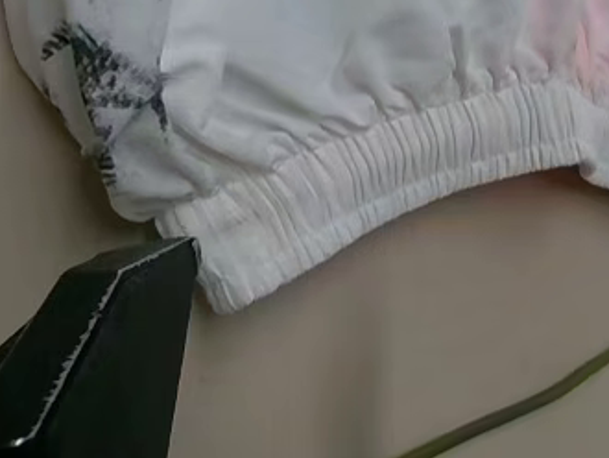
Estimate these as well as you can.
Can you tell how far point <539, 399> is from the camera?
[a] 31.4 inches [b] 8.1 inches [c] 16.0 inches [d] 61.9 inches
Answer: b
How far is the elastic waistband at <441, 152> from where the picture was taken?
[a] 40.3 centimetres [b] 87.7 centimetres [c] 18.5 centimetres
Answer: c
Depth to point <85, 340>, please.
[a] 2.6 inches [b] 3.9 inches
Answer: a
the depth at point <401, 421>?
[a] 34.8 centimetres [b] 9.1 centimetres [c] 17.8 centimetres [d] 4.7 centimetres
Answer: c
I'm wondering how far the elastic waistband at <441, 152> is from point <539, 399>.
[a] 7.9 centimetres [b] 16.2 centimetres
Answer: a
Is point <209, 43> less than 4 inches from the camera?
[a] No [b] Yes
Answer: a
